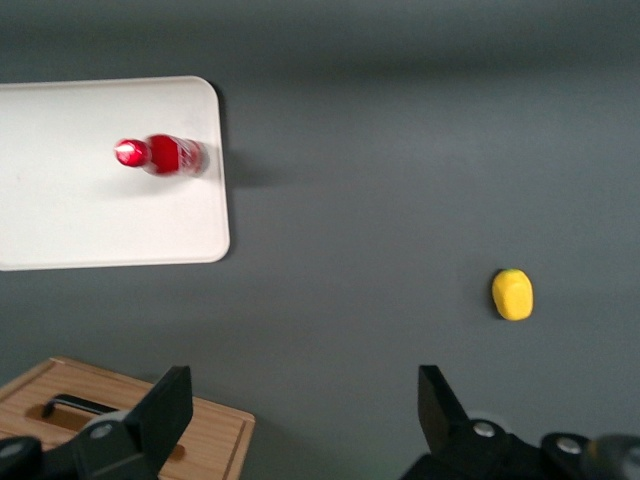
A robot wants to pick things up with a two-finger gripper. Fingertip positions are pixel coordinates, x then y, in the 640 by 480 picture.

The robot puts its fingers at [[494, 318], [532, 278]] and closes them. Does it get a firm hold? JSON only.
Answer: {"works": true}

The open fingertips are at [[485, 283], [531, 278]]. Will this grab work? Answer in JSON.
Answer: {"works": true}

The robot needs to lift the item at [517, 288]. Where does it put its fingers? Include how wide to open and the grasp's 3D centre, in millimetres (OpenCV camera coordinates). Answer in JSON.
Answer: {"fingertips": [[487, 307], [530, 277]], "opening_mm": 80, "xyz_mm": [282, 80, 588]}

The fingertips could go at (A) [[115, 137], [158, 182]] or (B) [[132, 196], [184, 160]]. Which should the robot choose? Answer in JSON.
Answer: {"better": "A", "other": "misses"}

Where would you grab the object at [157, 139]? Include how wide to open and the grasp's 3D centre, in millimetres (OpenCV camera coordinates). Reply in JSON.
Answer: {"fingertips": [[150, 179], [152, 132]], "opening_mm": 50, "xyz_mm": [-187, -91, 414]}

